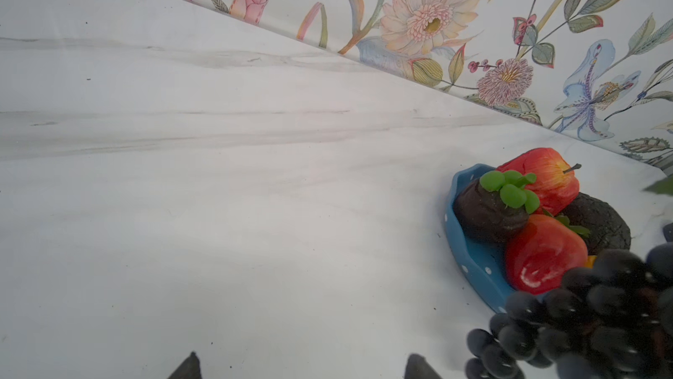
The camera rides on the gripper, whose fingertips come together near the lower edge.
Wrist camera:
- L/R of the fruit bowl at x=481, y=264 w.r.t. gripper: right
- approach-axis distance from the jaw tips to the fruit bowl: 15.6 cm
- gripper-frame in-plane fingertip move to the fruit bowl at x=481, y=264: right 16.7 cm; down 7.5 cm
